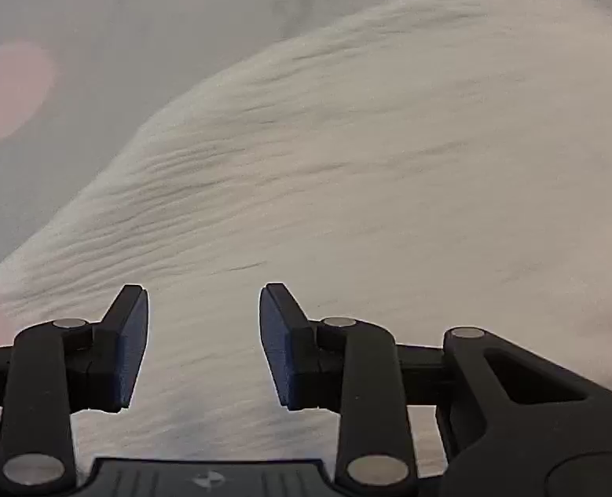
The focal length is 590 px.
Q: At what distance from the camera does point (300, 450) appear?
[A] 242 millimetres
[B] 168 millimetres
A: [A] 242 millimetres
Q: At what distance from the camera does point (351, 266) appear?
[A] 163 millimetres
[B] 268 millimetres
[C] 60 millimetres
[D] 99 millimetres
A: [B] 268 millimetres
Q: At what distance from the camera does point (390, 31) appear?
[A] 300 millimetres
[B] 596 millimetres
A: [A] 300 millimetres
